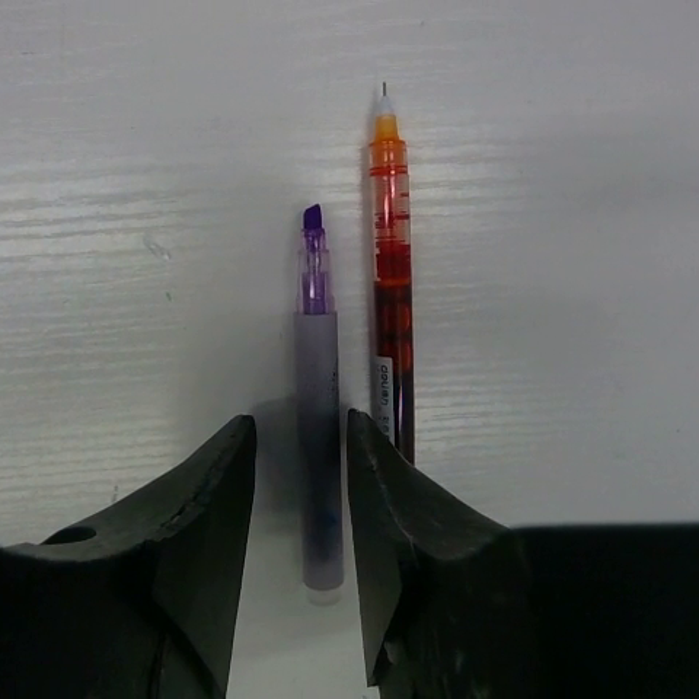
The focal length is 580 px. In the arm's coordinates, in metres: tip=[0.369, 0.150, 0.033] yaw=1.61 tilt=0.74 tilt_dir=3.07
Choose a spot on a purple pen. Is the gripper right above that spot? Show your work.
Purple pen: at (315, 319)
Spot straight below the gripper: (300, 428)
Gap right in the picture ≈ 0.004 m
Gap up in the picture ≈ 0.029 m
Picture right, in the arm's axes = (cos(yaw), sin(yaw)) = (cos(1.61), sin(1.61)) = (-0.039, 0.999)
Picture up, in the arm's axes = (-sin(yaw), cos(yaw)) = (-0.999, -0.039)
Move = gap right · picture right + gap up · picture up = 0.004 · (-0.039, 0.999) + 0.029 · (-0.999, -0.039) = (-0.029, 0.003) m
Target = tip + move = (0.369, 0.150) + (-0.029, 0.003) = (0.340, 0.153) m
Length of the move = √((-0.029)² + 0.003²) = 0.029 m
Lined up (within 0.02 m)? 0.029 ≥ 0.02, so no
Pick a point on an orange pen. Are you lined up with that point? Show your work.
Orange pen: at (393, 357)
Spot straight below the gripper: (300, 428)
Gap right in the picture ≈ 0.024 m
Gap up in the picture ≈ 0.018 m
Picture right, in the arm's axes = (cos(yaw), sin(yaw)) = (cos(1.61), sin(1.61)) = (-0.039, 0.999)
Picture up, in the arm's axes = (-sin(yaw), cos(yaw)) = (-0.999, -0.039)
Move = gap right · picture right + gap up · picture up = 0.024 · (-0.039, 0.999) + 0.018 · (-0.999, -0.039) = (-0.019, 0.023) m
Target = tip + move = (0.369, 0.150) + (-0.019, 0.023) = (0.350, 0.173) m
Length of the move = √((-0.019)² + 0.023²) = 0.030 m
Lined up (within 0.02 m)? 0.030 ≥ 0.02, so no
